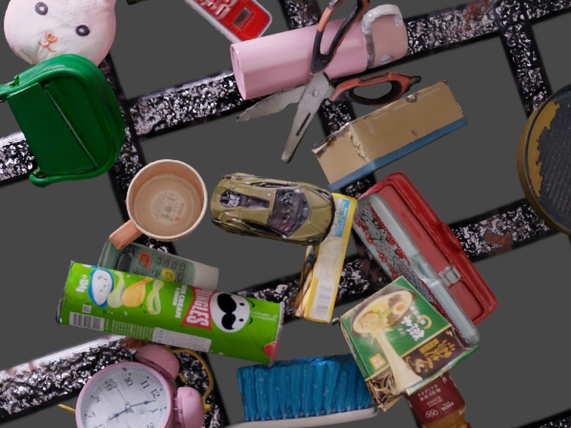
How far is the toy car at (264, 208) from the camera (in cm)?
96.2
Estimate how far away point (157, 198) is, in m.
0.91
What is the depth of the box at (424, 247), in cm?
98.2
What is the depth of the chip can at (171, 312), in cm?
94.1
